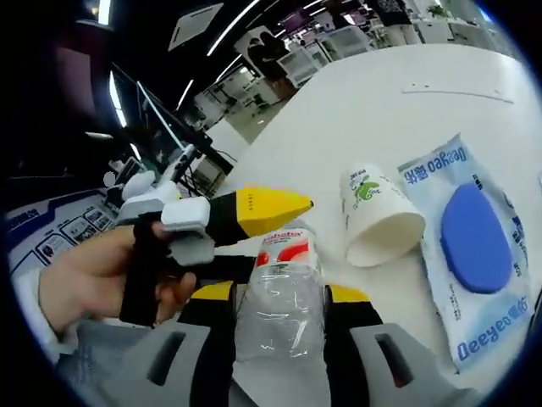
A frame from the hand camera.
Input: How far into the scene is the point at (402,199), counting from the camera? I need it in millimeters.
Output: About 108mm
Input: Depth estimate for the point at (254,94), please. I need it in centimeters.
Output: About 381.1cm
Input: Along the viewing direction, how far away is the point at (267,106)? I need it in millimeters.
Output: About 4006mm
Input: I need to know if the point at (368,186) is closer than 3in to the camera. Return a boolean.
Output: False
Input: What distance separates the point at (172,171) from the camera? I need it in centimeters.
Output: About 37.4cm
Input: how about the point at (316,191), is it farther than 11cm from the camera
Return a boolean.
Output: True
